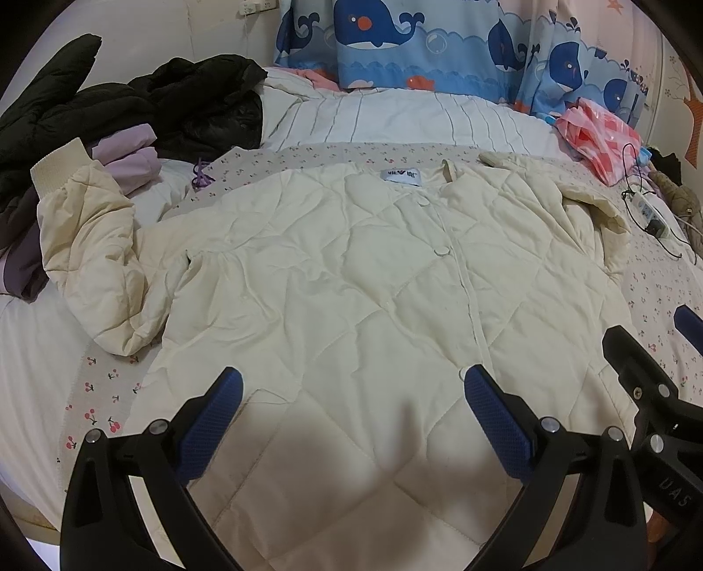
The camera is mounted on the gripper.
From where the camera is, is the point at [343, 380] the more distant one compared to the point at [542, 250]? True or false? False
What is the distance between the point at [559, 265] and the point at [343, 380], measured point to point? 28.0 cm
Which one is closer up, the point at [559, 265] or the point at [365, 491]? The point at [365, 491]
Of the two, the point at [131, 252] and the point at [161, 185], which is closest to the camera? The point at [131, 252]
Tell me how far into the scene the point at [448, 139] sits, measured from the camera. 51.2 cm
